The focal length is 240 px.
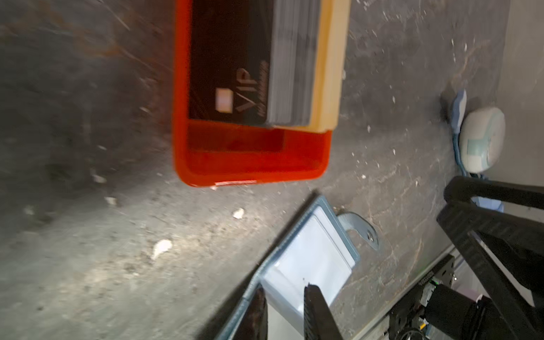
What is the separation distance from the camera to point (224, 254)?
0.574 ft

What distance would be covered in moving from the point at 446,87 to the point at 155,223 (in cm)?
38.7

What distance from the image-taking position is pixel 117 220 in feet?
0.448

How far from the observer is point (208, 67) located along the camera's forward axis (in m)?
0.128

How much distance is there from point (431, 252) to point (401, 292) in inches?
3.72

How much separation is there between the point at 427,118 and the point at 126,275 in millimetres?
354

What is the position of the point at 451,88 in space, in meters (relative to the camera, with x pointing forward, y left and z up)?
(0.326, -0.261, 0.110)

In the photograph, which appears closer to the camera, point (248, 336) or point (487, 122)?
point (248, 336)

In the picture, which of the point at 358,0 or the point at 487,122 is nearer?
the point at 358,0

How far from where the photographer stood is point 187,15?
3.97 inches

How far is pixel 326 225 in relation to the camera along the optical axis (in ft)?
0.715

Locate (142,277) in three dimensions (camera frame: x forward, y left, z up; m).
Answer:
(0.148, 0.077, -0.060)

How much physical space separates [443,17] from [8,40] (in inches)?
15.52

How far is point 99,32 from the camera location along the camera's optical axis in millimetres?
119

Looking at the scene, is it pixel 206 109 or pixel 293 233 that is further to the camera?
pixel 293 233

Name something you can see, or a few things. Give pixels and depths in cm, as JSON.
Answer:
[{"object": "wooden block", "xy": [331, 39], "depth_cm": 13.6}]

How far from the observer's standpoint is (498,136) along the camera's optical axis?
1.170 ft

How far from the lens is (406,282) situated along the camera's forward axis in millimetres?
350
